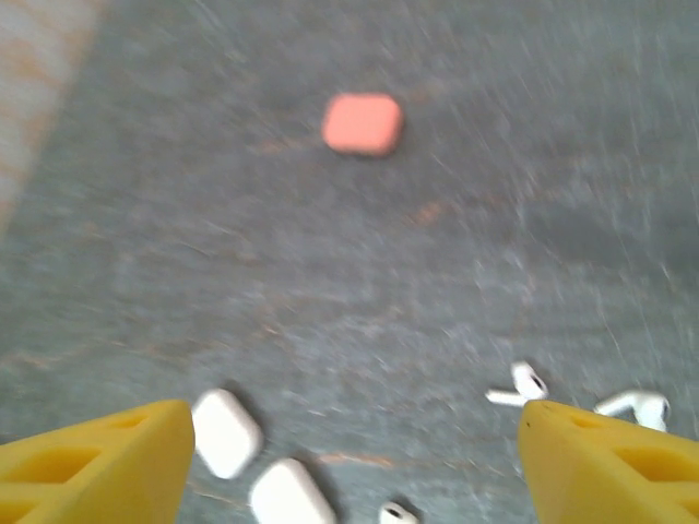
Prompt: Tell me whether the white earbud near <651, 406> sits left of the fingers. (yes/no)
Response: No.

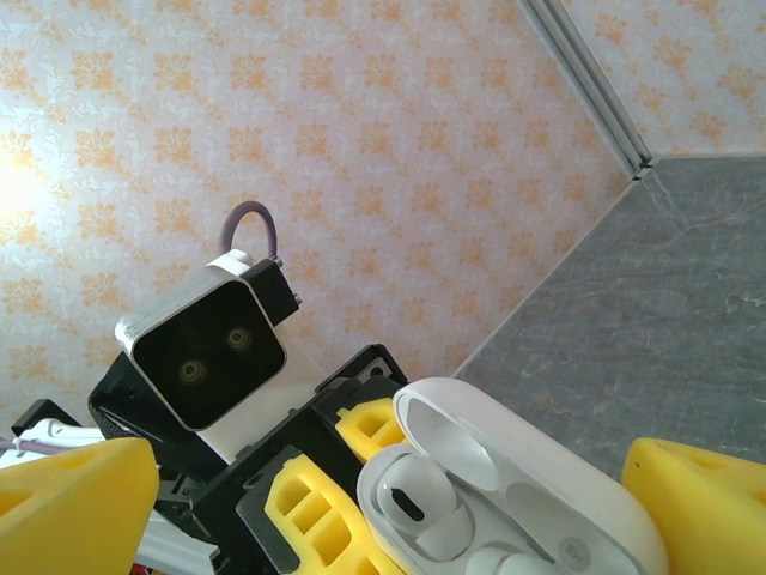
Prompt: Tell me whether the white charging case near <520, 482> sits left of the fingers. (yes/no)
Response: No.

